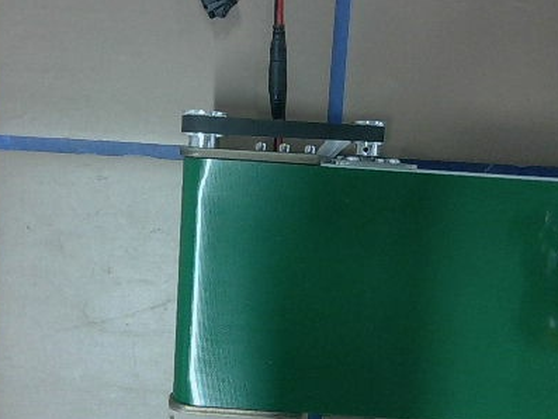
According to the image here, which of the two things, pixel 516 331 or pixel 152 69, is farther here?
pixel 152 69

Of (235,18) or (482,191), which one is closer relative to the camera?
(482,191)

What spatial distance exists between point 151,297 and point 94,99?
0.142 meters

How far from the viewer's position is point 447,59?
0.441 metres

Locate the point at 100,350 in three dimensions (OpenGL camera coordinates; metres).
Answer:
(-0.128, -0.101, -0.461)

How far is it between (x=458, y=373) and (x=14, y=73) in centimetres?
34.6

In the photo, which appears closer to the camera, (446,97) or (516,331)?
(516,331)

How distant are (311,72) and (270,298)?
158 mm

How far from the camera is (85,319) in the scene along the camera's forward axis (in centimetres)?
45.8

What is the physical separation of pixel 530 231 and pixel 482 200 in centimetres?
3.4

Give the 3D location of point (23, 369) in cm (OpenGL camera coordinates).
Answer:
(-18.5, -11.5, -46.1)

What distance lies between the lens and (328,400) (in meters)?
0.390

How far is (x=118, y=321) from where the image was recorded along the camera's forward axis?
458mm

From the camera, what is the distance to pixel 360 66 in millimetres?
440

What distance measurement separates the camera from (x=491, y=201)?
381 mm

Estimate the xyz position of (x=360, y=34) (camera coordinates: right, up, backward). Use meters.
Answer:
(0.054, 0.117, -0.437)

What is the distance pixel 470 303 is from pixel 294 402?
120 mm

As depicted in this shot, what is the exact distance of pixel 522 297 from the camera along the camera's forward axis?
15.30 inches

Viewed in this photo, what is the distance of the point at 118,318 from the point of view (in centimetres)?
45.8

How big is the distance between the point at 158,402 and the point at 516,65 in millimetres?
342

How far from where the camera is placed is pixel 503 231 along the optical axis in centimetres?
38.3
